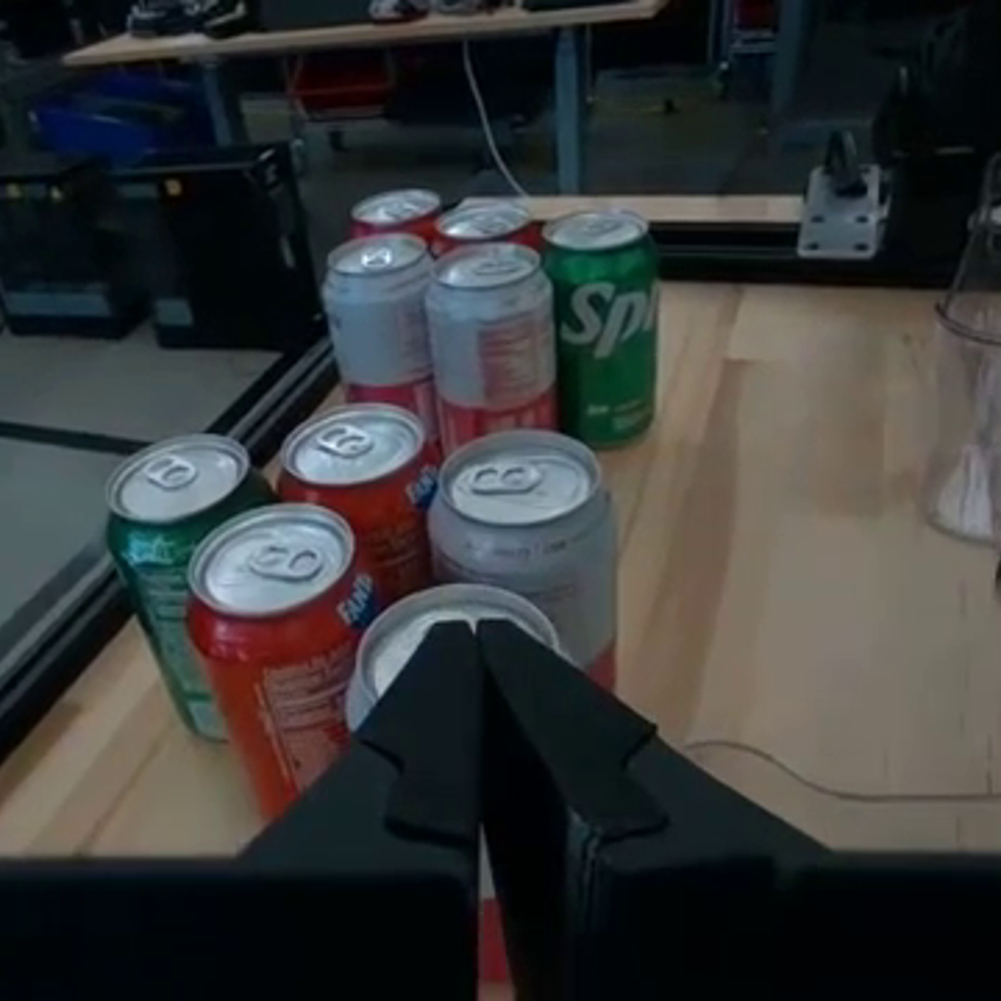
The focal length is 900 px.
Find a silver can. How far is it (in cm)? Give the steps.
Pixel: (524, 532)
Edge pixels: (435, 560), (615, 560)
Size in pixels = 615 - 435 = 180 px
True size ≈ 6.0 cm
Depth = focal length · true size / size in pixels = 900 · 6.0 / 180 = 30.0 cm
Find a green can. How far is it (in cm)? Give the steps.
Pixel: (599, 240)
Edge pixels: (596, 211), (616, 447)
Size in pixels = √((616 - 596)² + (447 - 211)²) = 237 px
True size ≈ 13.0 cm
Depth = focal length · true size / size in pixels = 900 · 13.0 / 237 = 49.4 cm
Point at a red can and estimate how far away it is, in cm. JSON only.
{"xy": [282, 607], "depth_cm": 27.2}
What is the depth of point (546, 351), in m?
0.463
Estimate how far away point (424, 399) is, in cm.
49.8
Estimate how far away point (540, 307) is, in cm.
44.9
